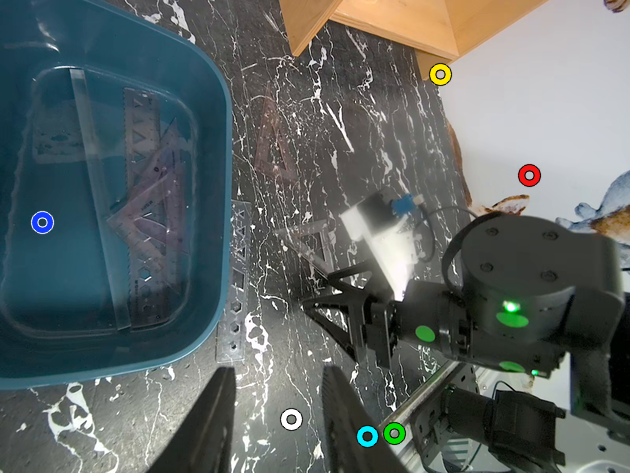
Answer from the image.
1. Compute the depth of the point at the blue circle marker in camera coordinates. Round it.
7 in
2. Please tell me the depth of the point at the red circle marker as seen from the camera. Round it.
24 in
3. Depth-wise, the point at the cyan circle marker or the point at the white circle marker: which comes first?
the point at the cyan circle marker
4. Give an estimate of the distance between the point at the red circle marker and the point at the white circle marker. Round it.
25 in
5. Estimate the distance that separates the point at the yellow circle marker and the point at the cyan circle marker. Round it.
30 in
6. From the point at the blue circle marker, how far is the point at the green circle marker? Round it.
19 in
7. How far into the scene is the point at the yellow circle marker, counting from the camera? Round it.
26 in
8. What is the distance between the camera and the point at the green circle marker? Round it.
16 in
